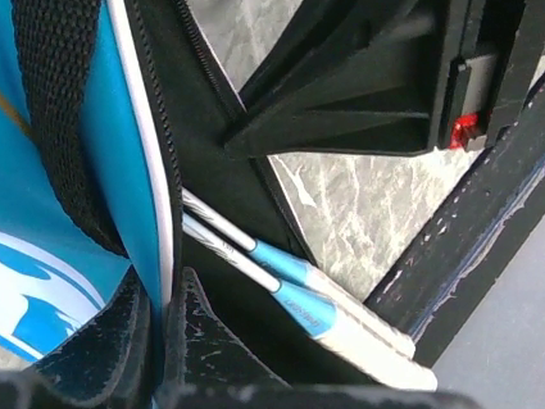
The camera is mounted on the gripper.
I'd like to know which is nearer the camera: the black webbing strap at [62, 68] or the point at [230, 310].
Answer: The black webbing strap at [62, 68], it seems.
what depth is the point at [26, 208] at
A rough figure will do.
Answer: 9 inches, roughly.
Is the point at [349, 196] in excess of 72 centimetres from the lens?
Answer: No
